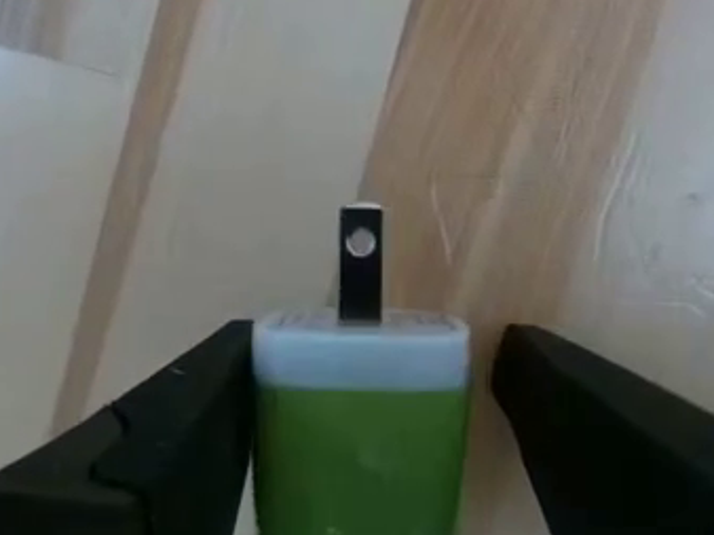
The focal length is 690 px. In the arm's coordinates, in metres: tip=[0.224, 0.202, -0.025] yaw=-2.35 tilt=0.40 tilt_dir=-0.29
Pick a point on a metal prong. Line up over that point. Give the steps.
Metal prong: at (362, 284)
Where the gripper would land: (383, 349)
Error right in the picture: about -0.001 m
Error up in the picture: about 0.012 m
Picture right, in the arm's axes = (cos(yaw), sin(yaw)) = (cos(-2.35), sin(-2.35)) = (-0.703, -0.711)
Picture up, in the arm's axes = (-sin(yaw), cos(yaw)) = (0.711, -0.703)
Move = error right * picture right + error up * picture up = -0.001 * (-0.703, -0.711) + 0.012 * (0.711, -0.703) = (0.009, -0.008) m
New position = tip + move = (0.224, 0.202) + (0.009, -0.008) = (0.233, 0.194) m
Distance to move = sqrt(0.009^2 + (-0.008)^2) = 0.012 m
Lined up already (within 0.02 m)? 0.012 < 0.02, so yes
